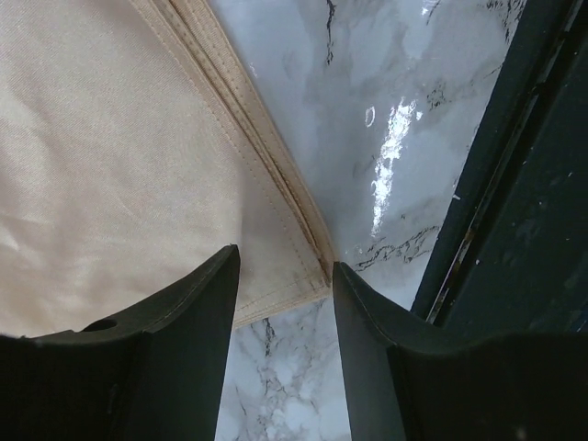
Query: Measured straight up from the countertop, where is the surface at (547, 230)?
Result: The surface at (547, 230) is 0 millimeters above the countertop.
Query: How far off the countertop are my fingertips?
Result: To bring its tips level with the countertop, the hand must descend 19 millimeters.
